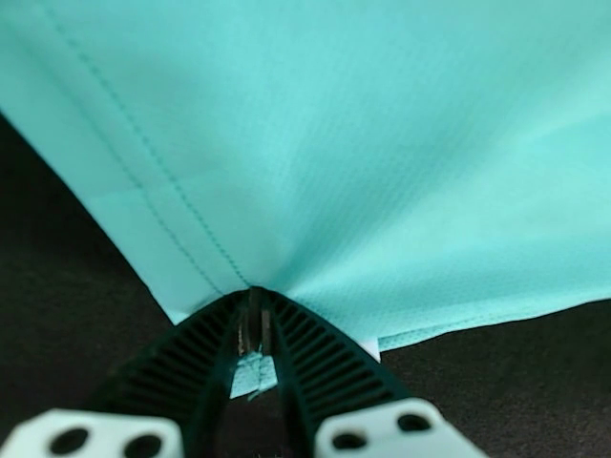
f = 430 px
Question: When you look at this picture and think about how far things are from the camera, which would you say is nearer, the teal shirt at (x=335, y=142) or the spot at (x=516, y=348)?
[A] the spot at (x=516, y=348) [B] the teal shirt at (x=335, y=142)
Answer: B

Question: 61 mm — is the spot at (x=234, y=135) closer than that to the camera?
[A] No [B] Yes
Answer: A

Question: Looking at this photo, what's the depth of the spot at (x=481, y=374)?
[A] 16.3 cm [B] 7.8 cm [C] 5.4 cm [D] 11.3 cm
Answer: A

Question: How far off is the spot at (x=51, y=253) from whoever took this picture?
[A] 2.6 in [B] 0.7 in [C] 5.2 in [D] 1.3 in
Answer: C

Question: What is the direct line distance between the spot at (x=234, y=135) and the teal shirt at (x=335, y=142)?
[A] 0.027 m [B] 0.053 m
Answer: A

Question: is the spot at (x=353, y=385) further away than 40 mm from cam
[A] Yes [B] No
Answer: A

